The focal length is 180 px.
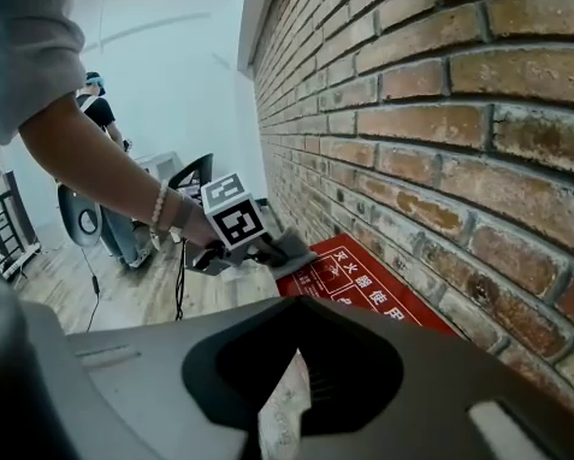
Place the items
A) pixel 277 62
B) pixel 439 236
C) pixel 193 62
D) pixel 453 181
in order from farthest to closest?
pixel 193 62 > pixel 277 62 > pixel 439 236 > pixel 453 181

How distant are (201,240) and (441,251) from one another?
13.74 inches

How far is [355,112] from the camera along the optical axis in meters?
0.303

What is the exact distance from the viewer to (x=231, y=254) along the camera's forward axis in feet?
0.868

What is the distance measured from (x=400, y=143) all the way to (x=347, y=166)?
0.166 m

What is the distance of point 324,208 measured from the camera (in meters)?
0.579

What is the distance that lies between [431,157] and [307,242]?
712 millimetres

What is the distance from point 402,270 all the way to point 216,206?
32.5 centimetres

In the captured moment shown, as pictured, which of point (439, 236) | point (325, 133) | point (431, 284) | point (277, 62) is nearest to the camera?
point (439, 236)

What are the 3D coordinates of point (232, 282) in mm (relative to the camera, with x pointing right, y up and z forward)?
(-329, -320, 1085)

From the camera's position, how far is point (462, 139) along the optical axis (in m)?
0.136

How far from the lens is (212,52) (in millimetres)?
1233

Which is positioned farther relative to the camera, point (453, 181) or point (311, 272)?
point (311, 272)

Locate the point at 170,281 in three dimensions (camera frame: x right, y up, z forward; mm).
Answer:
(-793, -358, 1133)

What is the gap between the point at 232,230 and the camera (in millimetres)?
241

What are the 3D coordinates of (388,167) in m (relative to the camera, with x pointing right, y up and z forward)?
(0.170, 0.103, 0.268)

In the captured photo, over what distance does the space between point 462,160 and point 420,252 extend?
0.153 m

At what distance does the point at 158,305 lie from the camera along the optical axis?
965 millimetres

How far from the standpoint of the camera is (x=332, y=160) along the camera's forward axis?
447mm

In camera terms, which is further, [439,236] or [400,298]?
[400,298]

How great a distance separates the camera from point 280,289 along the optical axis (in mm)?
328

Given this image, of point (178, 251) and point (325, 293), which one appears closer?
point (325, 293)

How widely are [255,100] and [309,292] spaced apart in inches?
70.52
